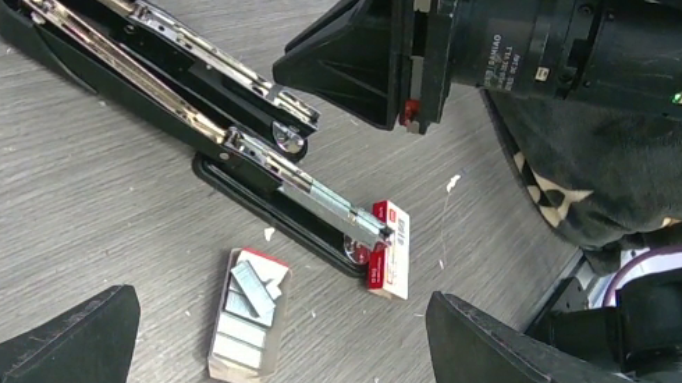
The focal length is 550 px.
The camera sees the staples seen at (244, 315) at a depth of 330 mm.
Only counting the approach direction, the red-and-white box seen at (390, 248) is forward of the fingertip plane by 166 mm.
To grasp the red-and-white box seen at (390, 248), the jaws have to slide right.
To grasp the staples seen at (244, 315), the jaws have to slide left.
